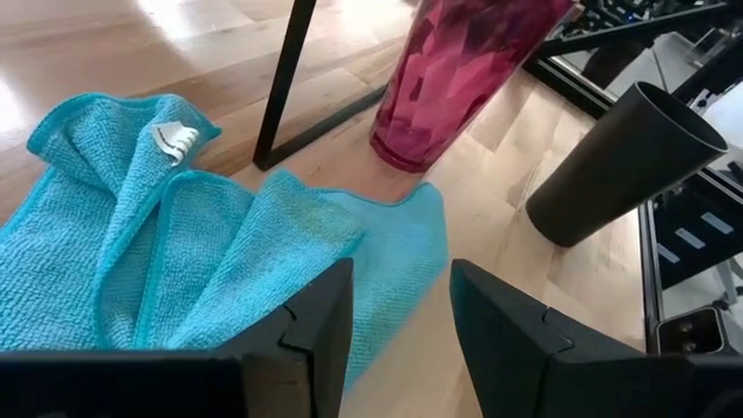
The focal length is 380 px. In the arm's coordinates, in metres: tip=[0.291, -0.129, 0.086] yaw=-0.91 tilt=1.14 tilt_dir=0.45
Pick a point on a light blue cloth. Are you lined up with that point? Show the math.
Light blue cloth: at (153, 257)
Spot straight below the gripper: (308, 386)
Offset right in the picture ≈ -0.082 m
Offset up in the picture ≈ 0.041 m
Picture right, in the arm's axes = (cos(yaw), sin(yaw)) = (cos(-0.91), sin(-0.91)) = (0.614, -0.790)
Picture up, in the arm's axes = (-sin(yaw), cos(yaw)) = (0.790, 0.614)
Move = offset right × picture right + offset up × picture up = -0.082 × (0.614, -0.790) + 0.041 × (0.790, 0.614) = (-0.018, 0.090) m
Target = tip + move = (0.291, -0.129) + (-0.018, 0.090) = (0.273, -0.039) m
Distance to move = √((-0.018)² + 0.090²) = 0.092 m
Lined up (within 0.02 m)? 0.092 ≥ 0.02, so no
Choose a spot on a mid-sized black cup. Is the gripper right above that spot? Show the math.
Mid-sized black cup: at (651, 143)
Spot straight below the gripper: (308, 386)
Offset right in the picture ≈ 0.188 m
Offset up in the picture ≈ 0.146 m
Picture right, in the arm's axes = (cos(yaw), sin(yaw)) = (cos(-0.91), sin(-0.91)) = (0.614, -0.790)
Picture up, in the arm's axes = (-sin(yaw), cos(yaw)) = (0.790, 0.614)
Move = offset right × picture right + offset up × picture up = 0.188 × (0.614, -0.790) + 0.146 × (0.790, 0.614) = (0.231, -0.059) m
Target = tip + move = (0.291, -0.129) + (0.231, -0.059) = (0.522, -0.188) m
Distance to move = √(0.231² + (-0.059)²) = 0.238 m
Lined up (within 0.02 m)? 0.238 ≥ 0.02, so no
